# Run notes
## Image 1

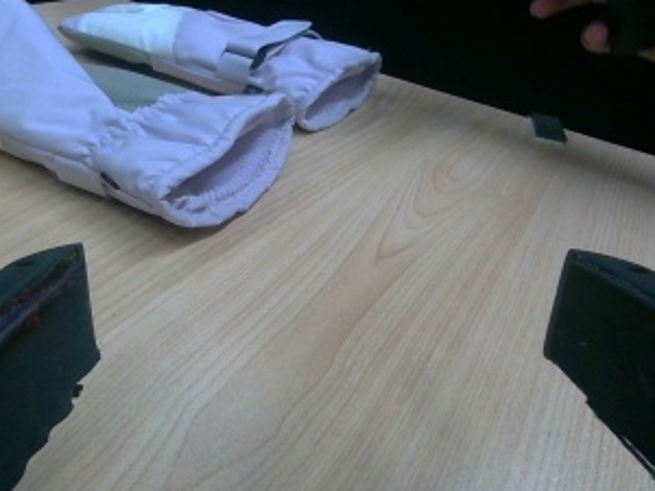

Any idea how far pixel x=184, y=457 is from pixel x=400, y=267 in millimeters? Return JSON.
{"answer_mm": 121}
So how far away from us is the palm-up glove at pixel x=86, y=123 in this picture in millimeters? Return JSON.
{"answer_mm": 205}
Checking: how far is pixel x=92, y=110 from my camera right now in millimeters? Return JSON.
{"answer_mm": 210}
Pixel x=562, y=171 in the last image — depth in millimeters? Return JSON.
{"answer_mm": 317}
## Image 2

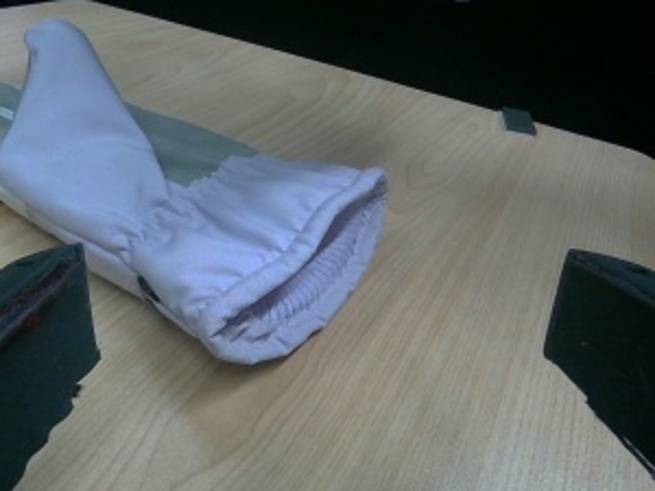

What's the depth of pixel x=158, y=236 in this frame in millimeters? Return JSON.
{"answer_mm": 158}
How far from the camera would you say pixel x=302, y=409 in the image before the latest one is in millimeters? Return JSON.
{"answer_mm": 146}
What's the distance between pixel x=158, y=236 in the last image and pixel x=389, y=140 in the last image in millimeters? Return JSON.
{"answer_mm": 202}
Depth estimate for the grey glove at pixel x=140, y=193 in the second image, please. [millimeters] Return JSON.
{"answer_mm": 174}
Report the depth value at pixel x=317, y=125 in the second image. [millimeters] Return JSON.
{"answer_mm": 325}
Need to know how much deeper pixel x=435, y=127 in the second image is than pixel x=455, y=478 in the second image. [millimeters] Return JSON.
{"answer_mm": 213}
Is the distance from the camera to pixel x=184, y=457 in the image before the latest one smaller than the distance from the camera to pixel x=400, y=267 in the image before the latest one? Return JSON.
{"answer": true}
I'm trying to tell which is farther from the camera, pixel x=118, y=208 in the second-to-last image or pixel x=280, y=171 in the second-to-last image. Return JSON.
{"answer": "pixel x=280, y=171 in the second-to-last image"}
